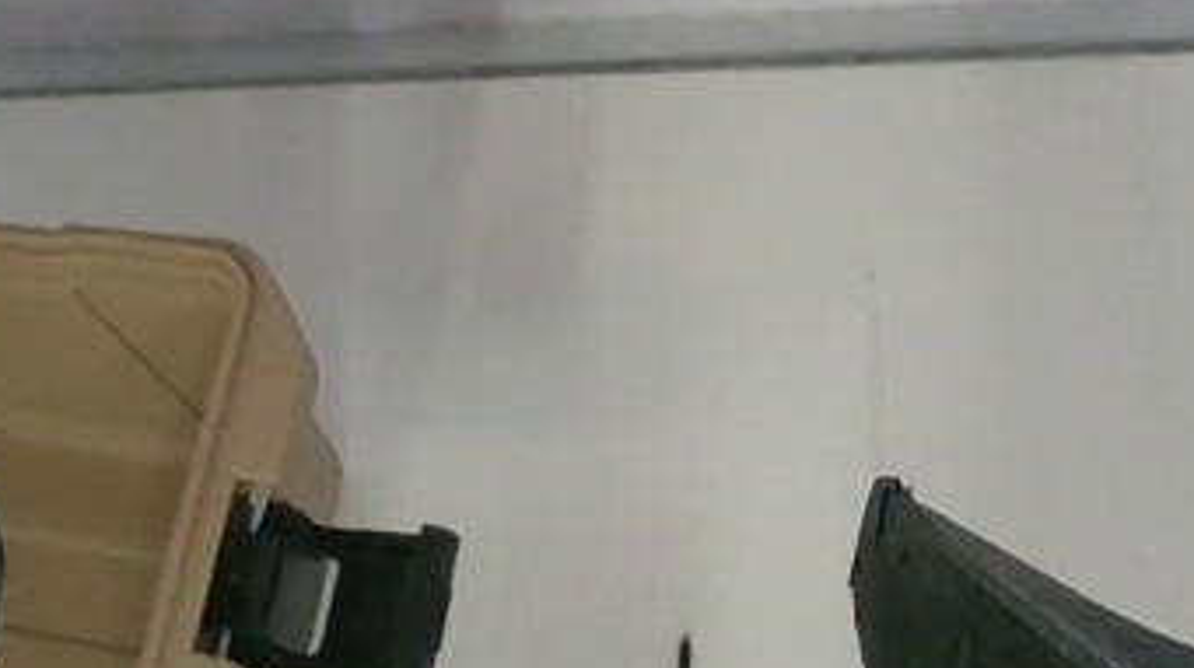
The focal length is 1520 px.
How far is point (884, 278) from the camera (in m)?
0.595
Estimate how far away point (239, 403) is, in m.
0.433
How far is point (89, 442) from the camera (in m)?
0.619
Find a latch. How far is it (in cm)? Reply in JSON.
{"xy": [330, 596], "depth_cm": 45.0}
